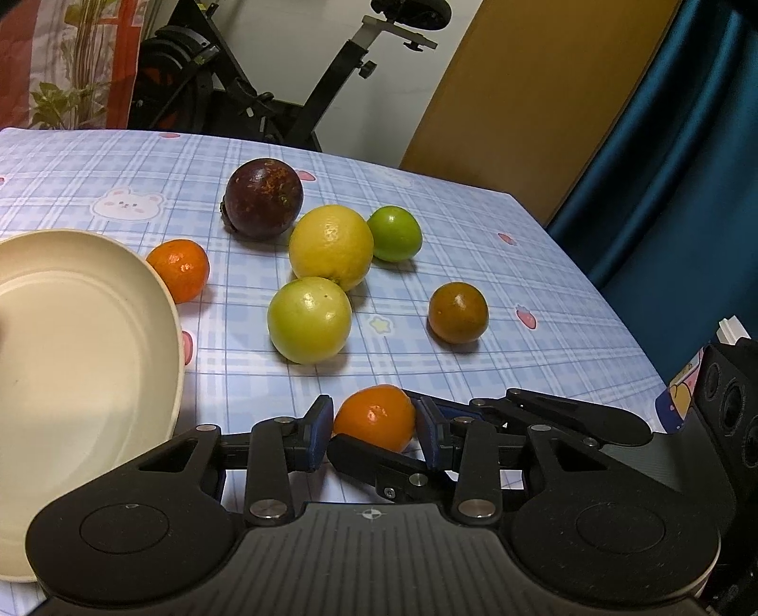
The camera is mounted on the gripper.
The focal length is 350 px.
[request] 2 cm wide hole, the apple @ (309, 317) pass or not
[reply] Nope.
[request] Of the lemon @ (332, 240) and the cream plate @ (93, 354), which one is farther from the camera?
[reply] The lemon.
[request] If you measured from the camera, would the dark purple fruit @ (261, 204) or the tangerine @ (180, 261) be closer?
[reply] The tangerine.
